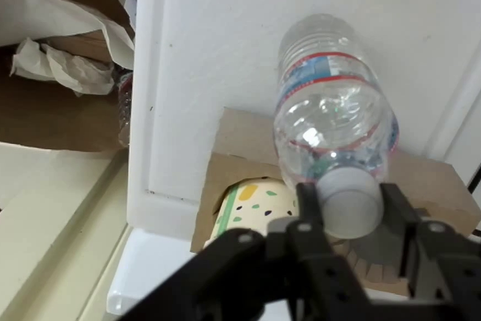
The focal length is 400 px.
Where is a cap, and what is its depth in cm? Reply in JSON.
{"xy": [350, 199], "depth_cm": 15.6}
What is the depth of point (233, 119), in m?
0.33
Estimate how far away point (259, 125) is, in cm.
33.3
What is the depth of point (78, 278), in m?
0.48
